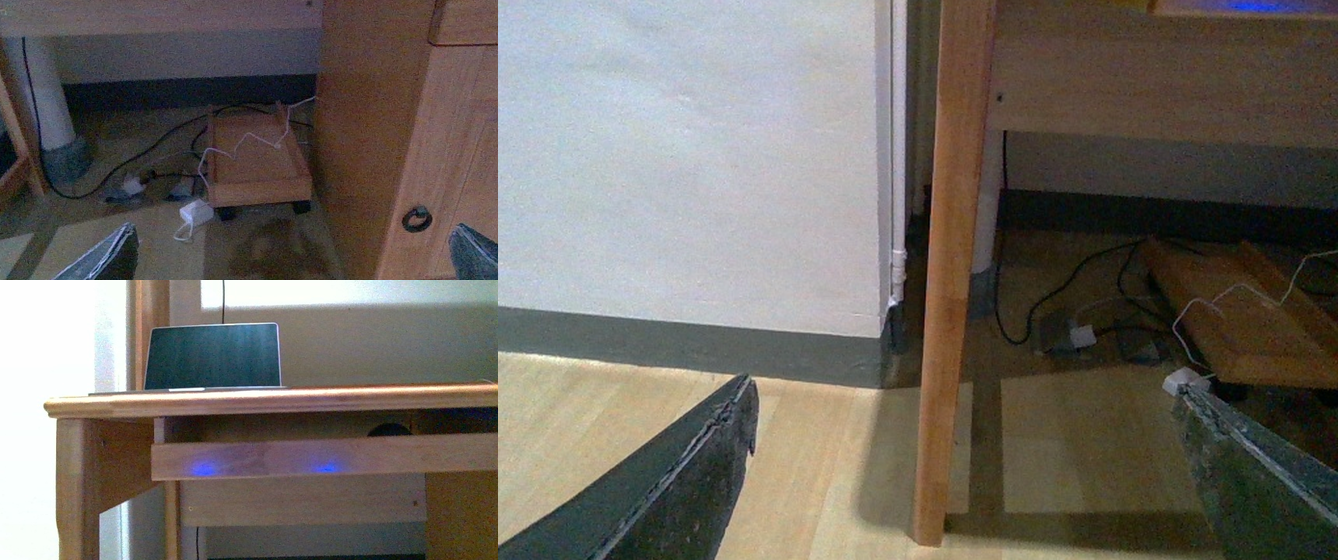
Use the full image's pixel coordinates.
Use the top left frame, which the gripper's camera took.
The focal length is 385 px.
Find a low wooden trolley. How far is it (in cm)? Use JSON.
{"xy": [254, 164], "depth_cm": 103.6}
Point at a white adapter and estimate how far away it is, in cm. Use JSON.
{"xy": [193, 210], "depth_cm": 91.7}
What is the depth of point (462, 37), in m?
0.39
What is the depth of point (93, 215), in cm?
94.7
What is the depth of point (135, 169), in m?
1.14
